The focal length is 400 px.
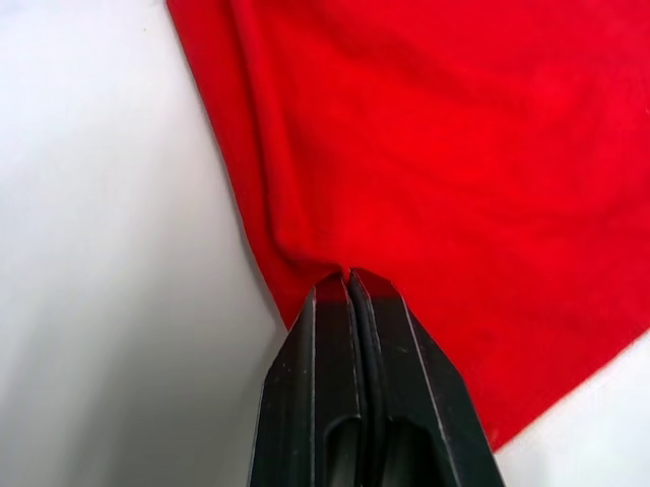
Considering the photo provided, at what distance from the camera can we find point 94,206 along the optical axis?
4.58 inches

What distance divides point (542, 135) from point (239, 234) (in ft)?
0.34

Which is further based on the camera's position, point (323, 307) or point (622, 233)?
point (622, 233)

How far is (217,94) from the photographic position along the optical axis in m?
0.12

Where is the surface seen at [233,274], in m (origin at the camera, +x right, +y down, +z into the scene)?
(-0.025, 0.009, 0.107)

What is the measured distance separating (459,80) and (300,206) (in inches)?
2.95

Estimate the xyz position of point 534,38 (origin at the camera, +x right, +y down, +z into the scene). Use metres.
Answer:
(0.079, -0.076, 0.149)

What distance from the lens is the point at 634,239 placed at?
11.9 centimetres

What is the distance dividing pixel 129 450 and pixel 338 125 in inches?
4.04

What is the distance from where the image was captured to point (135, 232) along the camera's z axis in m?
0.11

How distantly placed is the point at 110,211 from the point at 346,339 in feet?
0.28

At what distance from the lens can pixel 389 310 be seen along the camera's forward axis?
0.07 meters

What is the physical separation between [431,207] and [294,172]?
41mm

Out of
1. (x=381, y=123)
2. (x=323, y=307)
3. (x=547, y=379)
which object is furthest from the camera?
(x=381, y=123)

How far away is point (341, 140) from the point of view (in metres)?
0.12

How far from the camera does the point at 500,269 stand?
109 millimetres

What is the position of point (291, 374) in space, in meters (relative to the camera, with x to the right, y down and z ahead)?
(-0.005, 0.021, 0.062)

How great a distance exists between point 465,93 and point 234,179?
0.275 ft

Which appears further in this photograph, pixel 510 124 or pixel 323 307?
pixel 510 124

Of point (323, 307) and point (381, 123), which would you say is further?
point (381, 123)

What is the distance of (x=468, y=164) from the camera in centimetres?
12.5

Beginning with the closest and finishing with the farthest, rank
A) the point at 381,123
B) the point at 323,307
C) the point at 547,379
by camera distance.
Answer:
the point at 323,307 < the point at 547,379 < the point at 381,123

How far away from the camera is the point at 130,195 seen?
118mm
